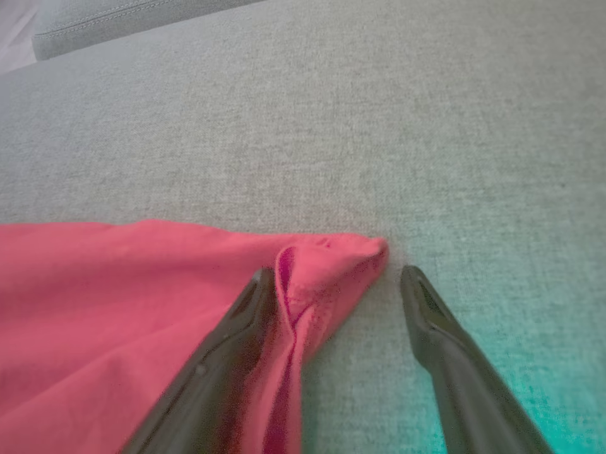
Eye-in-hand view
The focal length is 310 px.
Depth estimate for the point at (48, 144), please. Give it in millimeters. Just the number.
186
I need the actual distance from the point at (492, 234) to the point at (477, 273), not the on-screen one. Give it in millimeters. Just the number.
15
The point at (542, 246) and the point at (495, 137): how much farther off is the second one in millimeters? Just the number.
24
